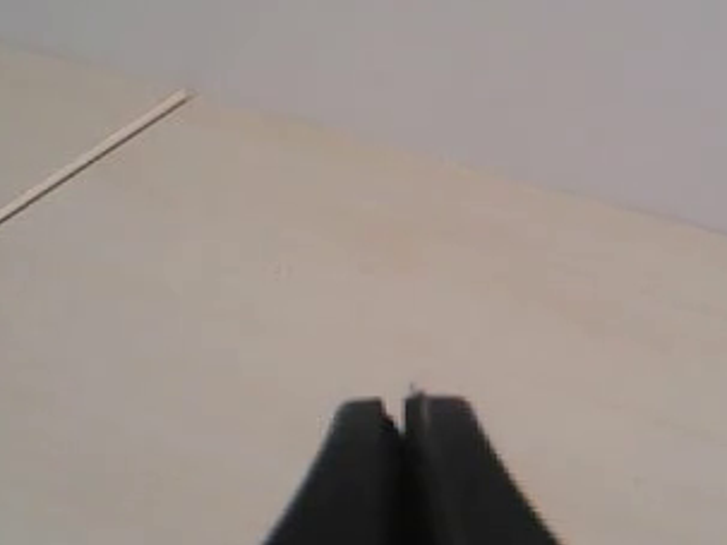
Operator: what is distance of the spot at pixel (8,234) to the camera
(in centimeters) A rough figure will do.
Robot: 57 cm
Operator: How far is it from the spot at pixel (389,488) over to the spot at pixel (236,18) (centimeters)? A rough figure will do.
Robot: 62 cm
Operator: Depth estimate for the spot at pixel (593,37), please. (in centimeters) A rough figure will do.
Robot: 62 cm
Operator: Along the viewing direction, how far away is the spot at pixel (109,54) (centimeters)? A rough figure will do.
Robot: 74 cm
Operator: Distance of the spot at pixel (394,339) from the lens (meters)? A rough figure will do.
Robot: 0.53 m
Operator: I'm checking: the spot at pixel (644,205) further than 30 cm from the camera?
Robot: Yes
